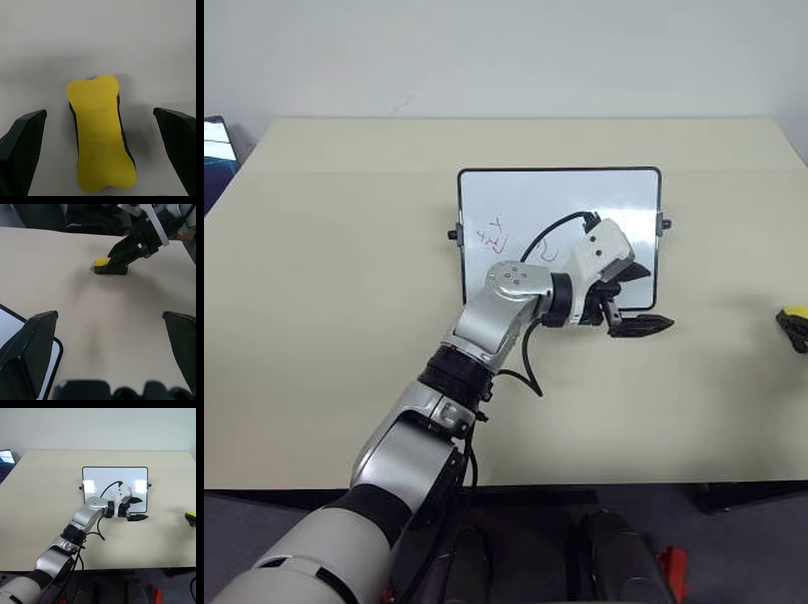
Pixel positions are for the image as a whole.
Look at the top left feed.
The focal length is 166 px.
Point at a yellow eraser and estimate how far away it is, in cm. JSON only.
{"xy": [100, 134], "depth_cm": 9.6}
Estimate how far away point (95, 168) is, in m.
0.091
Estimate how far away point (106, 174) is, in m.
0.090
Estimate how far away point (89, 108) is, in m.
0.102
